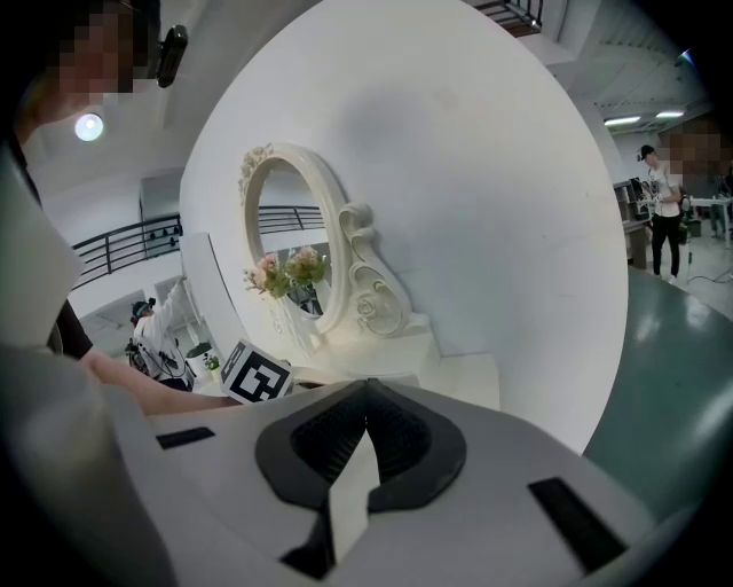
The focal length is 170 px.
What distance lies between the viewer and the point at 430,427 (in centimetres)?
5.8

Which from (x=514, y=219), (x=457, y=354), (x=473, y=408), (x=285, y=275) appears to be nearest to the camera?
(x=473, y=408)

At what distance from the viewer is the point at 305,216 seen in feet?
1.656

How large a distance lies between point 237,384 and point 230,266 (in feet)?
3.757

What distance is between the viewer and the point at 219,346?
3.380 feet

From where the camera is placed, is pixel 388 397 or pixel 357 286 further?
pixel 357 286

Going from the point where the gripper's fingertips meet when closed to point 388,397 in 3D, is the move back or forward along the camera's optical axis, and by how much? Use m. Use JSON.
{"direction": "back", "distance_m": 0.022}

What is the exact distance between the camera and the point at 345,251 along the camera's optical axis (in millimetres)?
394

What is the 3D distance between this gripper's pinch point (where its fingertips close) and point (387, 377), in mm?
207

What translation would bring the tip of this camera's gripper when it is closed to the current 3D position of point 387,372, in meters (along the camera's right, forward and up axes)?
(0.043, 0.189, -0.087)

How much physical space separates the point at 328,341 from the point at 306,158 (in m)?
0.541

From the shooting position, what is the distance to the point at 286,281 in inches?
19.58

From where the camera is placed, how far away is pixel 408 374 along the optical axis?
273mm

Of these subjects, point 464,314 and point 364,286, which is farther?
point 364,286

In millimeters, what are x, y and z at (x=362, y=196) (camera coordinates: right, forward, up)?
(-13, 372, 227)

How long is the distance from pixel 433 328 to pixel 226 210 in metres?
1.201

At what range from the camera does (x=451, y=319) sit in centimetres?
36.1

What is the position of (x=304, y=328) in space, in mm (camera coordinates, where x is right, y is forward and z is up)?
(-199, 517, -108)

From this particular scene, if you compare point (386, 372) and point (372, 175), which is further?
point (372, 175)

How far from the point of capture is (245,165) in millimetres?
457

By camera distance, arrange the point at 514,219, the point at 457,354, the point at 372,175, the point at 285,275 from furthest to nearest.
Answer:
the point at 285,275, the point at 457,354, the point at 372,175, the point at 514,219

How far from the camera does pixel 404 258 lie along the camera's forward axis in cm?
37.4

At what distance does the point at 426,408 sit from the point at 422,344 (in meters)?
0.284

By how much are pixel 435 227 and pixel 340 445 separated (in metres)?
0.356

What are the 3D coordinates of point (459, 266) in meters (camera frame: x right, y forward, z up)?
(0.183, 0.319, 0.055)

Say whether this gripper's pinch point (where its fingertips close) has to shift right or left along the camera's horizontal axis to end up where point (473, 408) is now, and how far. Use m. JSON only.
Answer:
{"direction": "right", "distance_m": 0.059}

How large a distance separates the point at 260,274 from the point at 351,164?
385mm
